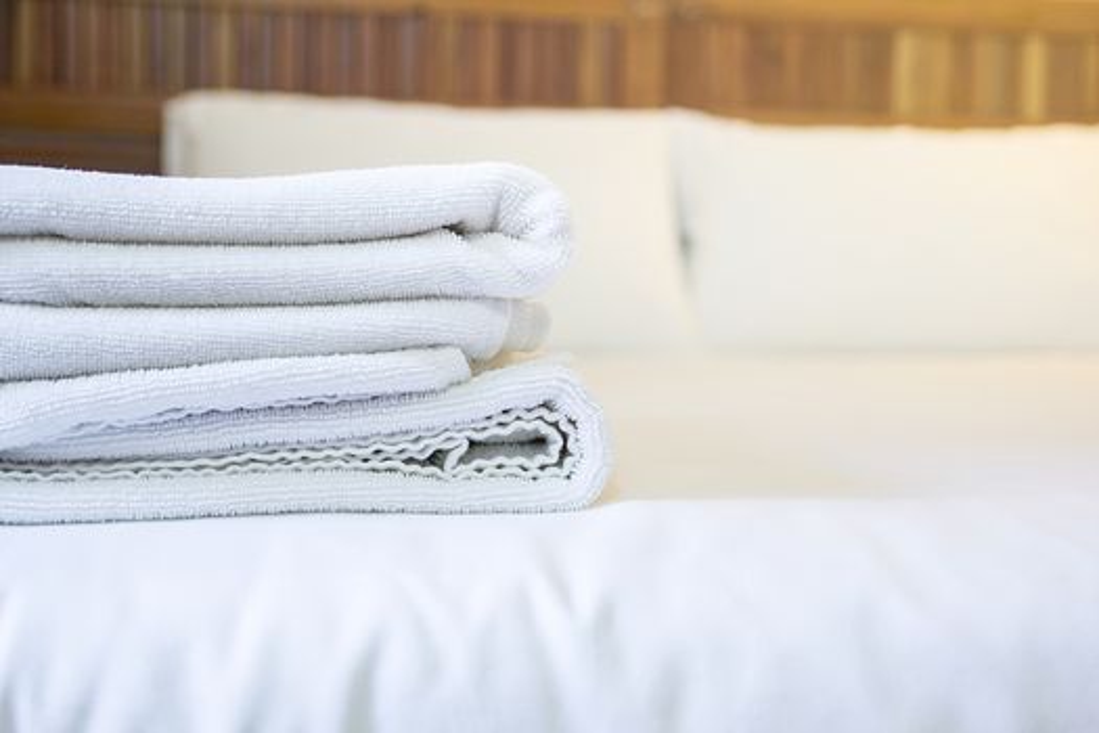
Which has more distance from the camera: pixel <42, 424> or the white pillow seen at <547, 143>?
It would be the white pillow seen at <547, 143>.
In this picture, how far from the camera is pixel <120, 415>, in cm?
It's about 156.3 centimetres away.
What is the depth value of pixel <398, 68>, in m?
3.027 metres or so.
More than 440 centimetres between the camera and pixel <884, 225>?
no
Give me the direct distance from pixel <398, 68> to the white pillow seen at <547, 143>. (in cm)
Roughly 47.3 centimetres.
